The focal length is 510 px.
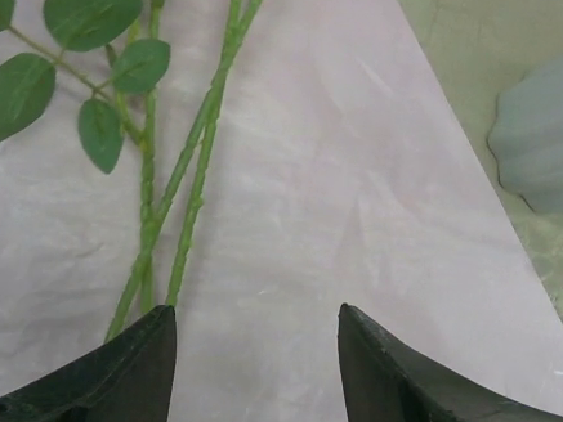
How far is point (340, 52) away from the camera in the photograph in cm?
26.2

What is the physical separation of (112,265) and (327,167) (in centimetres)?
11.2

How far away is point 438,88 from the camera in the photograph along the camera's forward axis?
0.275 metres

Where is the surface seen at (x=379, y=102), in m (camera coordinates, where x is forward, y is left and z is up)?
(0.264, -0.049, 0.055)

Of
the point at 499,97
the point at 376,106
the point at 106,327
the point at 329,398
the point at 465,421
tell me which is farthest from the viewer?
the point at 499,97

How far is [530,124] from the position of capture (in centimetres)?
25.5

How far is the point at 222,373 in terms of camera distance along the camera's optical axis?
0.747ft

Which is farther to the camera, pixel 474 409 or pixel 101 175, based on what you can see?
pixel 101 175

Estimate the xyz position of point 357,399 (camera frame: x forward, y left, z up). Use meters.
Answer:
(0.118, -0.018, -0.045)

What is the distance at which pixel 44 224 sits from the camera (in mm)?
214

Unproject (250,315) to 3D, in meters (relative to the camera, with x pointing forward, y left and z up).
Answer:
(0.234, 0.015, -0.049)

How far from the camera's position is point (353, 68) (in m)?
0.263

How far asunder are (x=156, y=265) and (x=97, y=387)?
14.6 cm

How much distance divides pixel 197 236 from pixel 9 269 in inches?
3.21

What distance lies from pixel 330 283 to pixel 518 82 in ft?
0.510

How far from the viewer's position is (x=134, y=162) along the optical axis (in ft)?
0.748

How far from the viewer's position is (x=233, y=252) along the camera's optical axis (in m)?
0.236

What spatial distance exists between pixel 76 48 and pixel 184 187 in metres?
0.072

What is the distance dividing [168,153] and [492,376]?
202 millimetres

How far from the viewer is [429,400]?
0.251 feet

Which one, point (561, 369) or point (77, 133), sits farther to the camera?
point (561, 369)

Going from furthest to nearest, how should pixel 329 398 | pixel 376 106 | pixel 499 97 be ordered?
pixel 499 97 > pixel 376 106 > pixel 329 398

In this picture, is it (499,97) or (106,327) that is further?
(499,97)
